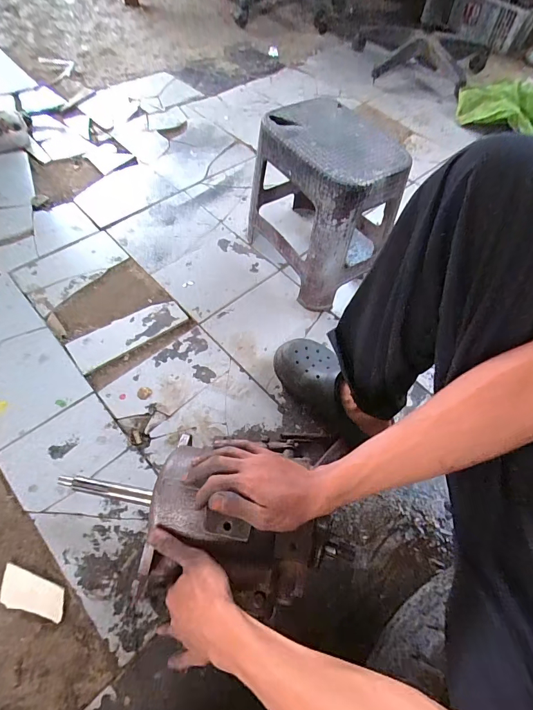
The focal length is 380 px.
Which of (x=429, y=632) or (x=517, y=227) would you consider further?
(x=429, y=632)

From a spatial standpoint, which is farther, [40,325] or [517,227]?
[40,325]

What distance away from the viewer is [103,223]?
0.994 m

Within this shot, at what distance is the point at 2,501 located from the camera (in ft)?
2.075

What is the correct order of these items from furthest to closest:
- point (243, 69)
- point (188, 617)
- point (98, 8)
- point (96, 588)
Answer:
point (98, 8)
point (243, 69)
point (96, 588)
point (188, 617)

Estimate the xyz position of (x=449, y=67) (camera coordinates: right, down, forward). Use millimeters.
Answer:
(757, -1189, 1557)

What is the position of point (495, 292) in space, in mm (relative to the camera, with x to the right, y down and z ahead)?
(217, -59, 357)

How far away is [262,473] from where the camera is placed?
41.6 centimetres

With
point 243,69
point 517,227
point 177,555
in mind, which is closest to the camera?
point 517,227

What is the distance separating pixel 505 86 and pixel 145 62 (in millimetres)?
1322

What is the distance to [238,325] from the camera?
83.1cm

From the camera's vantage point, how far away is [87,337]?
79.7 centimetres

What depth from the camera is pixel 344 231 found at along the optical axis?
0.701 m

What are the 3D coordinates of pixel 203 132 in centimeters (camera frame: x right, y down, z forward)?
(-20.4, -72.5, 122.4)

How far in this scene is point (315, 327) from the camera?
2.771ft

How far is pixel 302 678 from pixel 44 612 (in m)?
0.461

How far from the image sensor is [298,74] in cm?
151.7

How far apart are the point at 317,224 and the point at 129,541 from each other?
643 mm

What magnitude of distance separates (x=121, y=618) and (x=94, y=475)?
0.219m

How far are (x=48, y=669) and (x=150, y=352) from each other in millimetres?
522

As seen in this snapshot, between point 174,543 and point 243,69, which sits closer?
point 174,543

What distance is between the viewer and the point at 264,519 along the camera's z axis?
1.290 feet

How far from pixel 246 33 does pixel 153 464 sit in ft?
5.546
